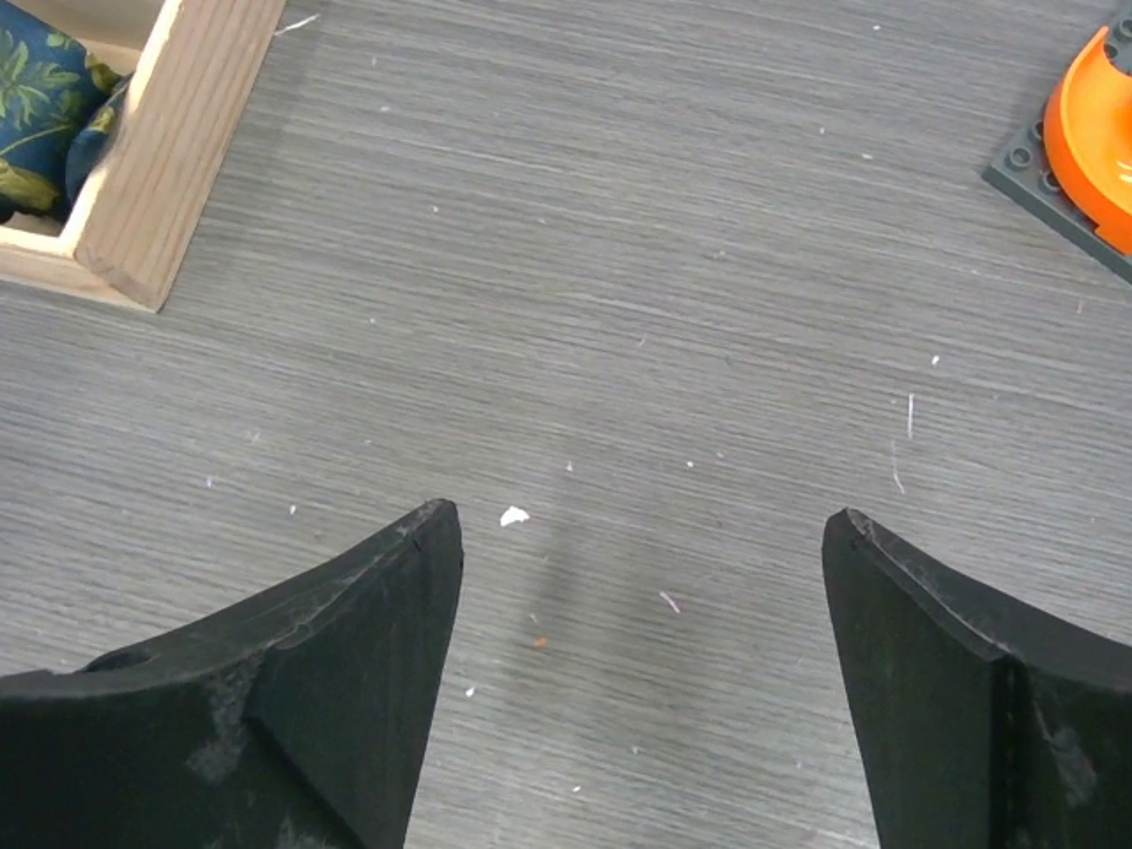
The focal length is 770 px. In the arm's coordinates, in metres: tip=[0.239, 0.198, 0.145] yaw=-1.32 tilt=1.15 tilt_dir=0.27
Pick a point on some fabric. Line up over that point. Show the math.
Fabric: pixel (16, 87)
Spot straight below the gripper: (658, 584)
Offset right in the image ~ -0.206 m
Offset up in the image ~ 0.153 m
Image right, in the arm's axes = (cos(yaw), sin(yaw)) = (cos(-1.32), sin(-1.32)) = (0.248, -0.969)
Image up, in the arm's axes = (-sin(yaw), cos(yaw)) = (0.969, 0.248)
Move = offset right * image right + offset up * image up = -0.206 * (0.248, -0.969) + 0.153 * (0.969, 0.248) = (0.097, 0.238) m
Target = tip + move = (0.239, 0.198) + (0.097, 0.238) = (0.336, 0.436) m
Length of the move = sqrt(0.097**2 + 0.238**2) = 0.257 m
Lined up before moving (within 0.02 m)? 0.257 >= 0.02, so no
